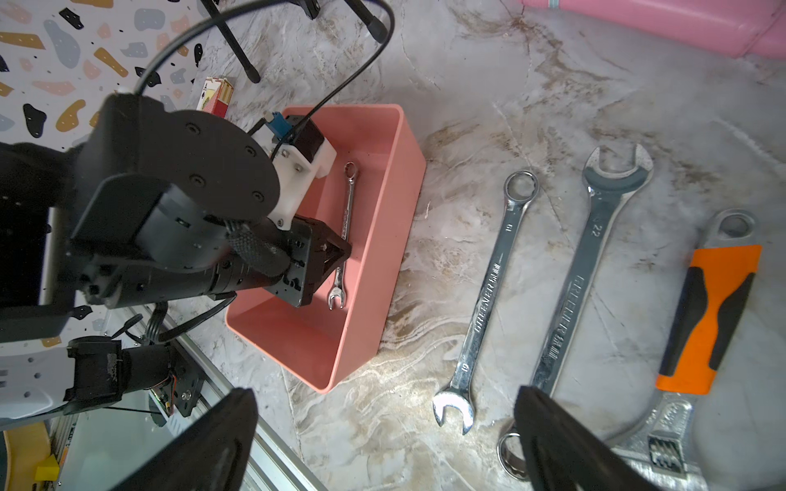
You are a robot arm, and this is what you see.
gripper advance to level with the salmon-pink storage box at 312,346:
15.7 cm
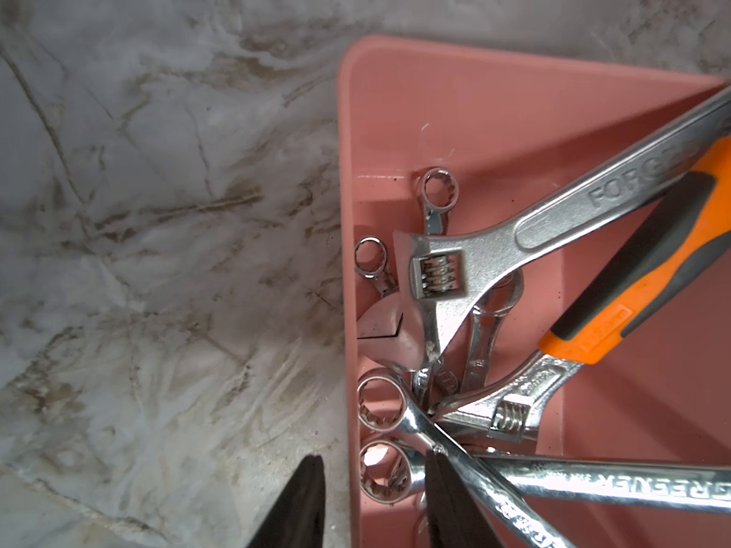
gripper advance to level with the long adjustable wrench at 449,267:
6.5 cm
